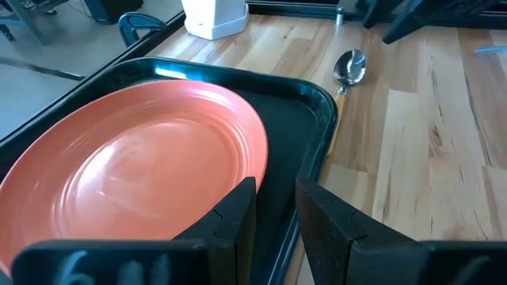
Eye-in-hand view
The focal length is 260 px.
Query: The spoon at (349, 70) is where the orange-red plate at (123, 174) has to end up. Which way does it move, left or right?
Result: Right.
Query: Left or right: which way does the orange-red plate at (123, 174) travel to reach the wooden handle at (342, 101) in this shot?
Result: Right.
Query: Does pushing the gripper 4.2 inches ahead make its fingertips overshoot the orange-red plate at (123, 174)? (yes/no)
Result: No.
